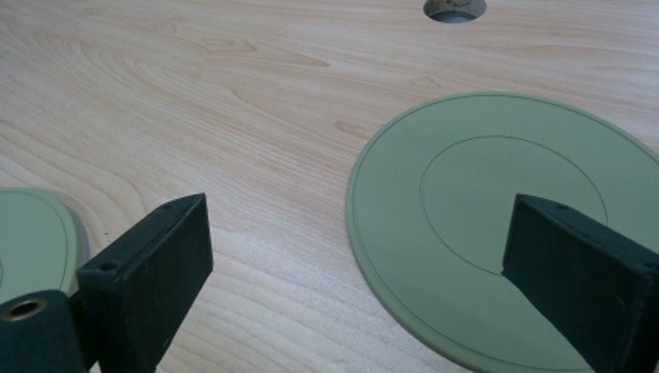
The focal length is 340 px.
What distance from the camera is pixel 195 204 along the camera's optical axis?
0.281ft

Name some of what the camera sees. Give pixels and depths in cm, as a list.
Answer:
- small plate (33, 246): 18.6 cm

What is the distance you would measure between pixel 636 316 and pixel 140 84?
321mm

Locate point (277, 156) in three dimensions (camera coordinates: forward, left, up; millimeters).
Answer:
(211, 32, 19)

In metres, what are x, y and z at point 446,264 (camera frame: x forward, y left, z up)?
(0.153, -0.053, -0.036)

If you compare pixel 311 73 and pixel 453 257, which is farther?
pixel 311 73

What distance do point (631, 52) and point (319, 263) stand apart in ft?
0.80

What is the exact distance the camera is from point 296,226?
18.1 cm

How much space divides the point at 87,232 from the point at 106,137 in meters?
0.08

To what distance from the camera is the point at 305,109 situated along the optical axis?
0.23m

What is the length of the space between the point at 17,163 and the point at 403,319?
11.15 inches

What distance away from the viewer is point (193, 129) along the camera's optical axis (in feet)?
0.77

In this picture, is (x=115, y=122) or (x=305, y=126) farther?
(x=115, y=122)

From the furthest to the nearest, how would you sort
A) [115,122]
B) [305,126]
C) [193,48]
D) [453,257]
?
[193,48], [115,122], [305,126], [453,257]

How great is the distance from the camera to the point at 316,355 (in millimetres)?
144

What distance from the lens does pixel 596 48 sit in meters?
0.23

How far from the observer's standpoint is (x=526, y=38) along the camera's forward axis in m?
0.24

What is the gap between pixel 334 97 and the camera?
0.23 m
